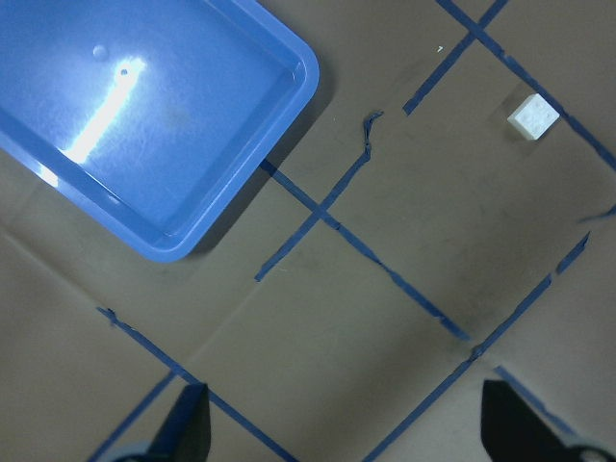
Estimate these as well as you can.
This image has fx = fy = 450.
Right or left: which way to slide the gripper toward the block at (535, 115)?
right
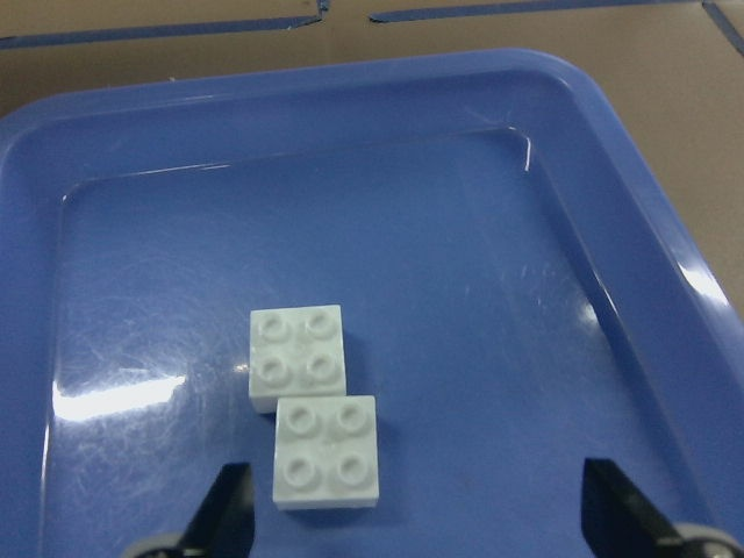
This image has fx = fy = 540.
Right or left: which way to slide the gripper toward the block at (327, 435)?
left
